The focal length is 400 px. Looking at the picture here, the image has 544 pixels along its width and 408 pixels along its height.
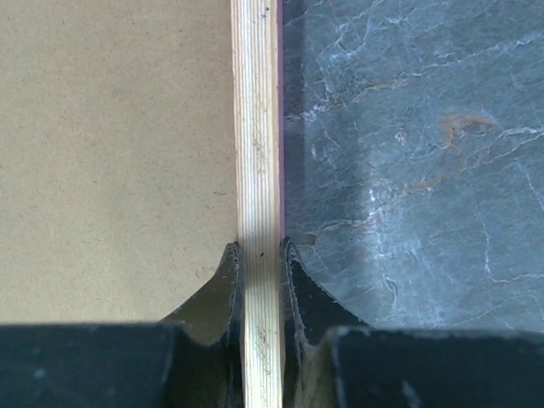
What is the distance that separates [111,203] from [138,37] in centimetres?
6.7

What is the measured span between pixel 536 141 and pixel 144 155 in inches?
5.87

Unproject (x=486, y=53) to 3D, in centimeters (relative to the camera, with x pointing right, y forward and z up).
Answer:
(7.7, 14.1, 5.4)

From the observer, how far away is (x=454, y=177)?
150mm

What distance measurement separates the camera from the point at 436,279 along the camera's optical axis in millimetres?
158

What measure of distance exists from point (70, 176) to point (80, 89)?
0.118 ft

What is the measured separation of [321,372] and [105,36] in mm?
155

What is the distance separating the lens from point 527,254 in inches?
5.99

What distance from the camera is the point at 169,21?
0.482ft

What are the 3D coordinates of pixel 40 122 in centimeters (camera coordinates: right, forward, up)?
(-9.5, 16.1, 3.4)

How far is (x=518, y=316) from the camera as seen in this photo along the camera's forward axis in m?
0.157

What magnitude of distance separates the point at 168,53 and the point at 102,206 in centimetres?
6.8

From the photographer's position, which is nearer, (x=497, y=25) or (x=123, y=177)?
(x=497, y=25)

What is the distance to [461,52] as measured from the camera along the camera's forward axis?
0.142 metres

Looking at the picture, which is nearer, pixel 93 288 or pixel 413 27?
pixel 413 27

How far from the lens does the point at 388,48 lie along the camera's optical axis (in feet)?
0.474

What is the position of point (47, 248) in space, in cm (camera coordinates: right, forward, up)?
(-9.9, 17.3, -2.0)

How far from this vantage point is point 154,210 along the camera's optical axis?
0.535ft

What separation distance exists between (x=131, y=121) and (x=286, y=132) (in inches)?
2.44

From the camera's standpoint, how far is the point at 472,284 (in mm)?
157
